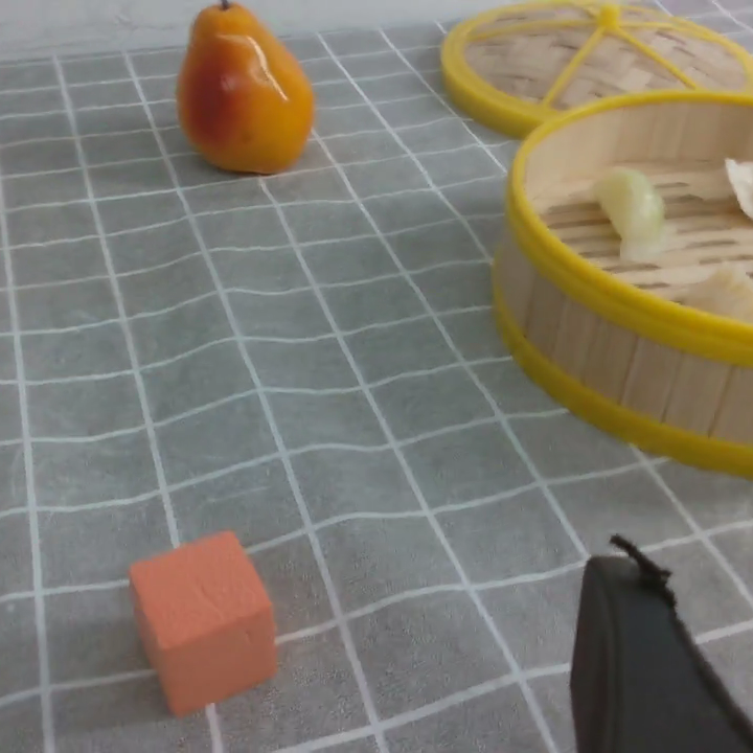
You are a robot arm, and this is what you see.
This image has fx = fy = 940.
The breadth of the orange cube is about 39 millimeters.
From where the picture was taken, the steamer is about 354 millimeters away.
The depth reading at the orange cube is 276 millimeters.
